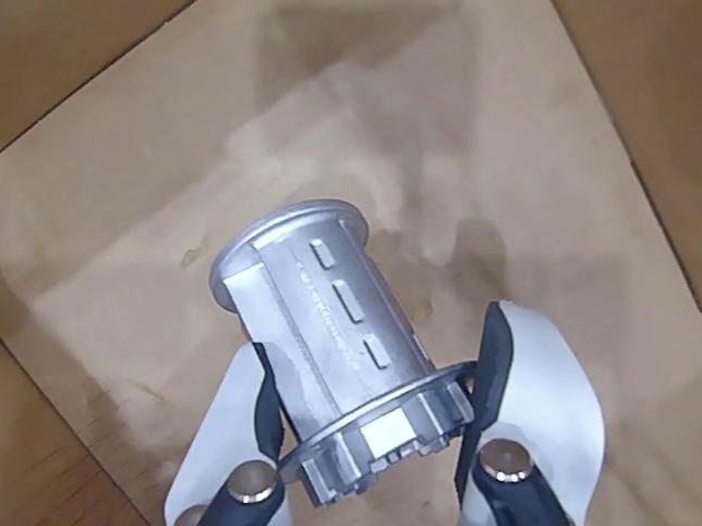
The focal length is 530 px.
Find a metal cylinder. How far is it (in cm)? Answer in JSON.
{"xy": [331, 315], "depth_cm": 11.3}
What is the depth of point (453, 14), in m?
0.174
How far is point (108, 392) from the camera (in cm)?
20.0
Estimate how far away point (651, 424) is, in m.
0.203
